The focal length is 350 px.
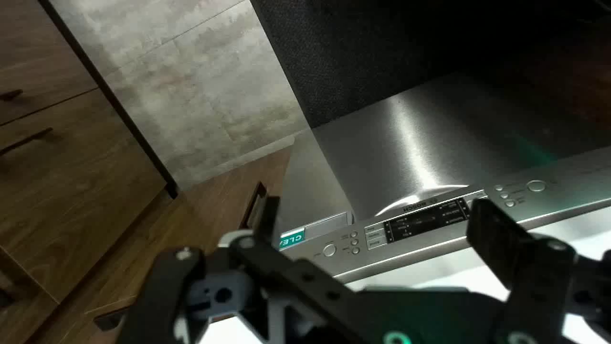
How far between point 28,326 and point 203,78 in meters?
0.83

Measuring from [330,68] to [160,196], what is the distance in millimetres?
758

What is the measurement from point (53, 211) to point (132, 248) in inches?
9.06

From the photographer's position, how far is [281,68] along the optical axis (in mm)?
1166

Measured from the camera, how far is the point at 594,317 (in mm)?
113

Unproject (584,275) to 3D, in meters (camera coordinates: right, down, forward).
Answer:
(0.087, 0.032, 0.110)

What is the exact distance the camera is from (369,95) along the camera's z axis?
1.18 m

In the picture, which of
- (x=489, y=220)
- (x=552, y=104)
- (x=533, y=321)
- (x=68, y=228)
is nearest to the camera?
(x=533, y=321)

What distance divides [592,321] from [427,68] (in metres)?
1.12

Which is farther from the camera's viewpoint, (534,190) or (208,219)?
(208,219)

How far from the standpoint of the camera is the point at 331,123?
3.741 feet

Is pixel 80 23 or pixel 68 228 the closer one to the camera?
pixel 68 228

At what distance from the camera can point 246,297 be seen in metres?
0.12

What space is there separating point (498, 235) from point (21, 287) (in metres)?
0.93

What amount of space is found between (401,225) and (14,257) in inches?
31.09

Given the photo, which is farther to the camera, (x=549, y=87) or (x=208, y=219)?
(x=208, y=219)

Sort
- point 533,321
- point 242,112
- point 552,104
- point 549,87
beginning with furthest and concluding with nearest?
point 242,112 → point 549,87 → point 552,104 → point 533,321

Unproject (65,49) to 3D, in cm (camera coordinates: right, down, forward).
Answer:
(-74.4, -38.1, 107.8)

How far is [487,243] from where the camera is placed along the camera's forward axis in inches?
5.69

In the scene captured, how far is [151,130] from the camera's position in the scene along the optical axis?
1302mm

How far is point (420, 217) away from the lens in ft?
1.68

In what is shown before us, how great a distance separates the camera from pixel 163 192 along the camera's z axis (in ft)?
4.29

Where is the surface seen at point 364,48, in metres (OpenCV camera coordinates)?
(0.183, -0.397, 1.116)
